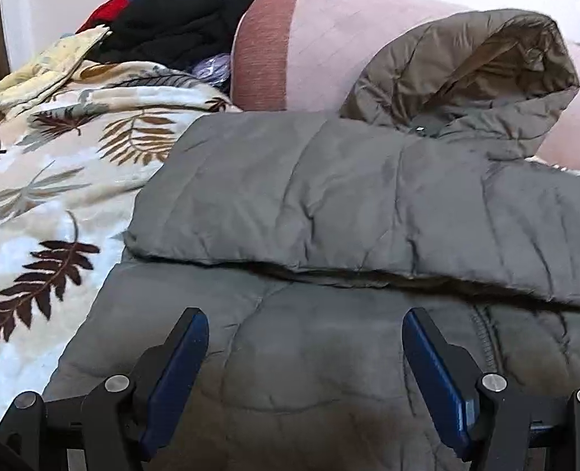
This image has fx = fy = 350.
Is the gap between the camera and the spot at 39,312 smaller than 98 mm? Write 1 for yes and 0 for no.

0

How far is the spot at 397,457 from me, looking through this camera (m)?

around 0.136 m

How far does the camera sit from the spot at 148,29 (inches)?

around 21.8 in

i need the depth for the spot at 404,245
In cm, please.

around 19.5 cm

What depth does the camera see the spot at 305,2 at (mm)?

around 464 mm

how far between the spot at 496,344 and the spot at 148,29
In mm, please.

around 732 mm

